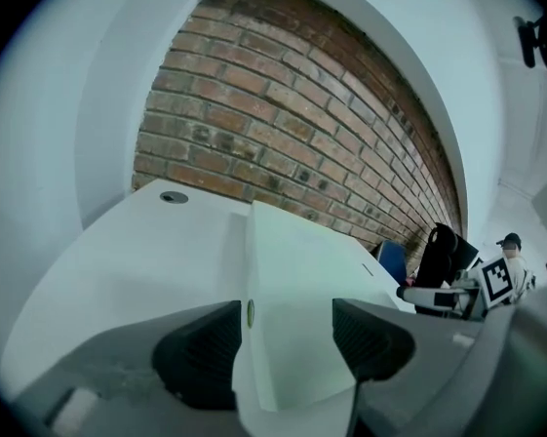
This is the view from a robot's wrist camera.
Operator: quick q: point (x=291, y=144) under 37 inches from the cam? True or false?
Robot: true
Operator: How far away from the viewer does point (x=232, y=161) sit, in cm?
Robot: around 39.0 centimetres
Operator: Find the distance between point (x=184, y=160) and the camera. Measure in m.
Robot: around 0.360 metres
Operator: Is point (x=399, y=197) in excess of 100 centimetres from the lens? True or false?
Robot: false
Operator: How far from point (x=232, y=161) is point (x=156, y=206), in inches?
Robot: around 8.7 inches
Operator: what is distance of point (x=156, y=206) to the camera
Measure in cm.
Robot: around 26.0 centimetres
